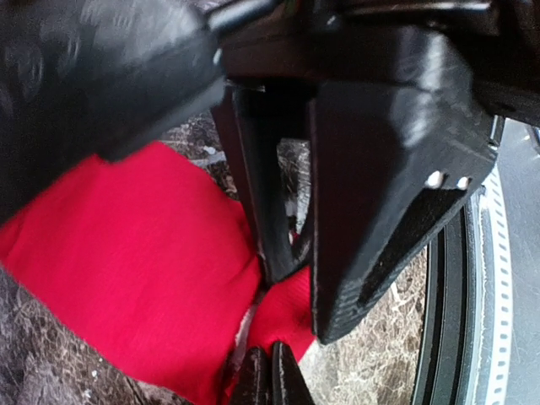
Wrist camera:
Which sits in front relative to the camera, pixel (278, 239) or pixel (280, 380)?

Pixel (280, 380)

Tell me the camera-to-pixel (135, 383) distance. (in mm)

Roughly 82 millimetres

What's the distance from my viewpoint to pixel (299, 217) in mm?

Roughly 129 millimetres

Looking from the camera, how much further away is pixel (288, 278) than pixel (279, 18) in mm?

Roughly 51 millimetres

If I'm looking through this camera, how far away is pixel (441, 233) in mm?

Roughly 163 millimetres

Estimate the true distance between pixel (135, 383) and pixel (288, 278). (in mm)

Roughly 69 millimetres

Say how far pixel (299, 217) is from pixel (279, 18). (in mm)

Roughly 89 millimetres

